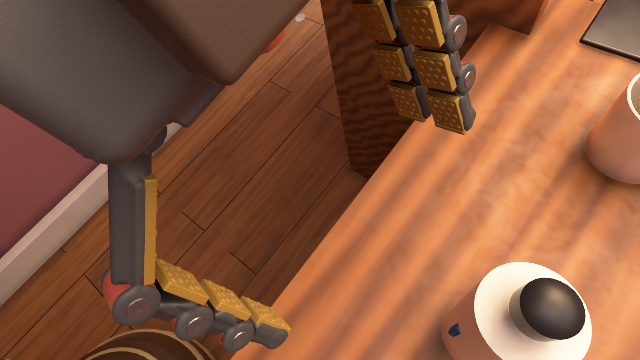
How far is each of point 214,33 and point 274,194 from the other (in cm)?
137.1

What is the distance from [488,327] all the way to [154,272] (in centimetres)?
20.1

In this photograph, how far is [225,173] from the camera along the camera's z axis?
59.35 inches

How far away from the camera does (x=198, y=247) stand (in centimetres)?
137.8

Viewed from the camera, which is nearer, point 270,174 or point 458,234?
point 458,234

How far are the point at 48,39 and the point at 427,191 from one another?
42.4 cm

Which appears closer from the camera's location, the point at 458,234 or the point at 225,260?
the point at 458,234

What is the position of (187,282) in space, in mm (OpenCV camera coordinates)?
(-50, 38, 137)

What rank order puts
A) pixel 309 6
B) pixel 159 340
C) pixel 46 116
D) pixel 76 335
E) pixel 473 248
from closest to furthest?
pixel 46 116, pixel 473 248, pixel 159 340, pixel 76 335, pixel 309 6

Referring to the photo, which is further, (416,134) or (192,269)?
(192,269)

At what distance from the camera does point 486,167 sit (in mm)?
451

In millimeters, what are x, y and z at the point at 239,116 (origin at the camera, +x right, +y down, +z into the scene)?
(-359, -283, 1632)

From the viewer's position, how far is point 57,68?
7.1 centimetres

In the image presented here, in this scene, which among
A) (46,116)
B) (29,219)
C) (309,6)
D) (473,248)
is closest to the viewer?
(46,116)

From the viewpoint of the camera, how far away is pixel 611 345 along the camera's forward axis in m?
0.35

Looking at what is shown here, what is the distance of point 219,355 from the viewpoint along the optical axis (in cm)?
119.3

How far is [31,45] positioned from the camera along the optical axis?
0.222 ft

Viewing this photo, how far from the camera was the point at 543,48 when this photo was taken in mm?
517

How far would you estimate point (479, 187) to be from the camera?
1.446 ft

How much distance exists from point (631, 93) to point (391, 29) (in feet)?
1.25

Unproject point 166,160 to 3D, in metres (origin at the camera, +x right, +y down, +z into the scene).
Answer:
(-0.666, -0.085, 1.587)

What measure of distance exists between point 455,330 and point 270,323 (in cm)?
18.2

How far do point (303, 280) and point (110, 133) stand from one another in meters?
0.37
